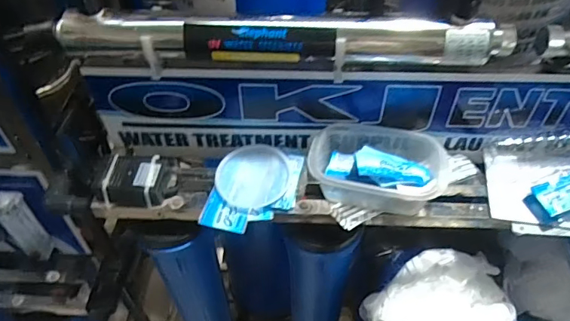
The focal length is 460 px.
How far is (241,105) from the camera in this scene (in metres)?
0.650

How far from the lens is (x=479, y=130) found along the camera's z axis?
68.0cm

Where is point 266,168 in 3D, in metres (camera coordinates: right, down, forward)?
(-0.028, 0.012, 0.681)

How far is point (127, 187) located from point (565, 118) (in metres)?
0.631

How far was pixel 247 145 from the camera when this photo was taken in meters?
0.704

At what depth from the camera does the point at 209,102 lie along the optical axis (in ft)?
2.135

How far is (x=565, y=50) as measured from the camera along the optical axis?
0.556 metres

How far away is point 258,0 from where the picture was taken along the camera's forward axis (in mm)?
630

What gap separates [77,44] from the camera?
574 millimetres

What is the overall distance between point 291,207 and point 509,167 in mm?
322

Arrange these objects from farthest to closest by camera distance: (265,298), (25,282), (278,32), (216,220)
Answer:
(265,298), (25,282), (216,220), (278,32)

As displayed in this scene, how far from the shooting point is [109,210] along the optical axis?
65.1 centimetres

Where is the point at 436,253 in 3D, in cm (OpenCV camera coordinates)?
(25.9, 15.9, 78.0)

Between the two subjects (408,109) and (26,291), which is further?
(26,291)

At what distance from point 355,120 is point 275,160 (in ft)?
0.433

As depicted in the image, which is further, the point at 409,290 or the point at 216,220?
the point at 409,290

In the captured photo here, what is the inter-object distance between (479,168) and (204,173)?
1.361 feet

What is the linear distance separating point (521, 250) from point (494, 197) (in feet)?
0.662

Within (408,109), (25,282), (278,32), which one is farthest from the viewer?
(25,282)

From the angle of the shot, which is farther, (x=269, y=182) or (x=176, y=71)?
(x=269, y=182)

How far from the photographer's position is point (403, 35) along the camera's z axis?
1.799 ft

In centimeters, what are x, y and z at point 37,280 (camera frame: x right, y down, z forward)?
(-50.7, 24.6, 93.5)

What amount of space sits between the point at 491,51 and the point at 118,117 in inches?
20.22
